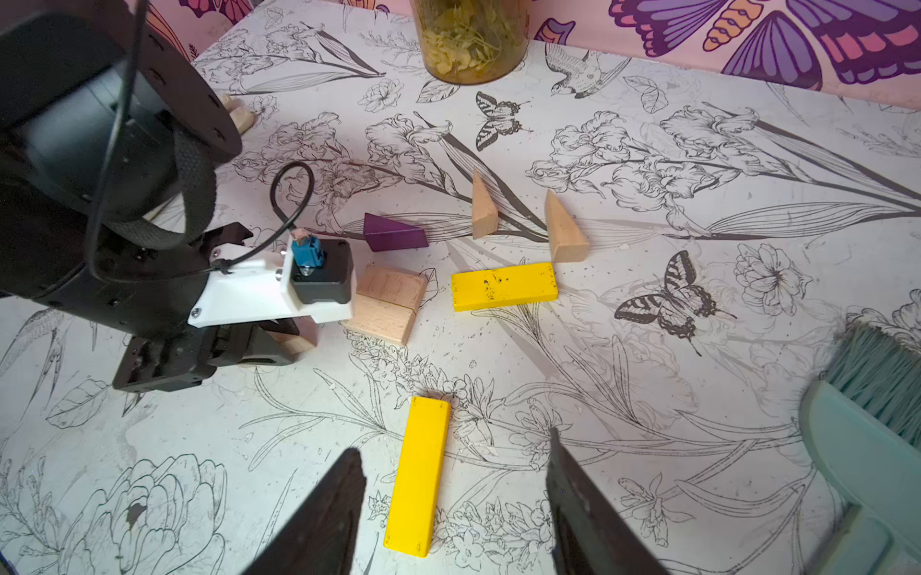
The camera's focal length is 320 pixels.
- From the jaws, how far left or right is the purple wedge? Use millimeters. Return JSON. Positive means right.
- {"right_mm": -60}
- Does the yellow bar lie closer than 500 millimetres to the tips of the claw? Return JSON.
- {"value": true}
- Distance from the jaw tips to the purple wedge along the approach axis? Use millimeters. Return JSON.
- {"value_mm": 227}
